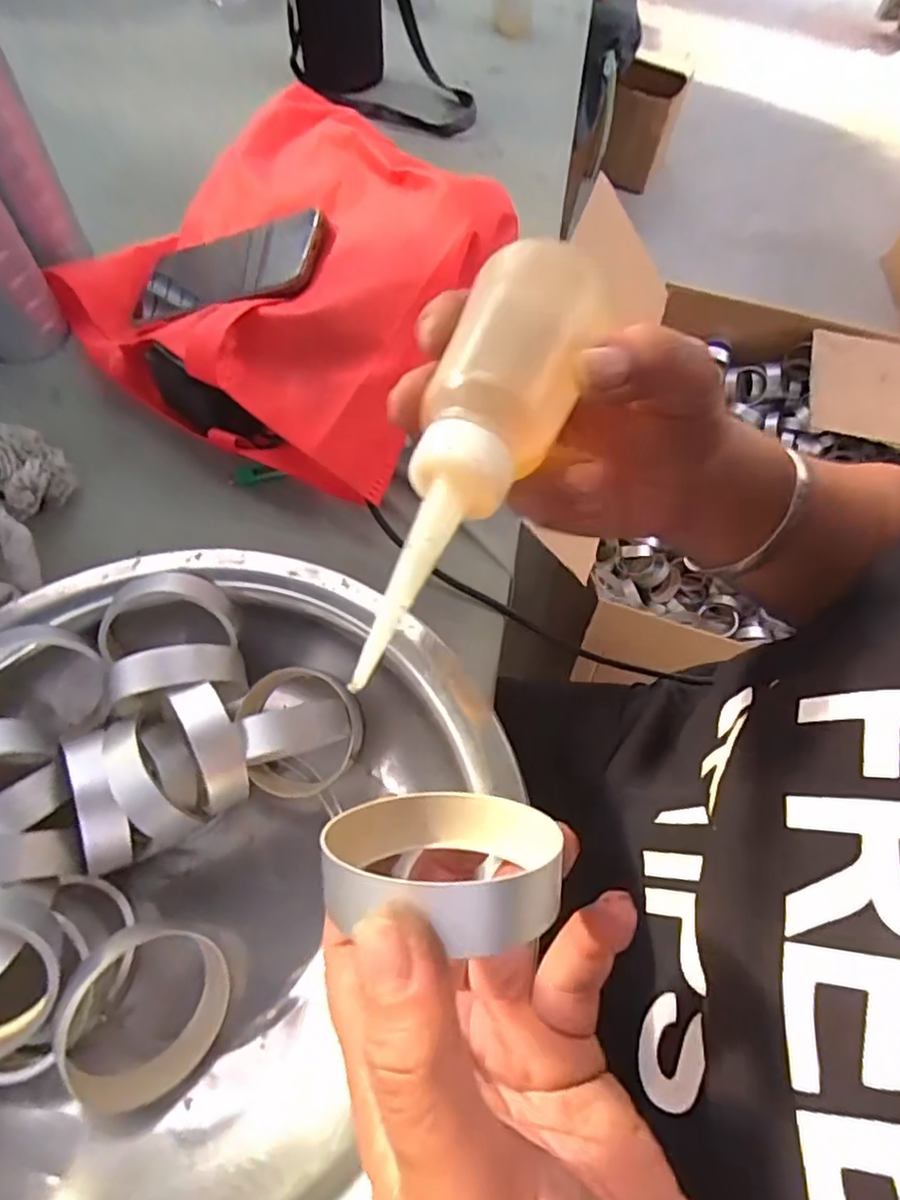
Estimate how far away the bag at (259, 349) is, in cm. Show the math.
Opposite edges: (46, 271), (401, 452)
Physical size ≈ 29.8 cm
Apparent size = sqrt((401 - 46)^2 + (452 - 271)^2) = 398 px
Focal length ≈ 630 px
Depth = focal length * physical size / apparent size = 630 * 29.8 / 398 = 47.2 cm
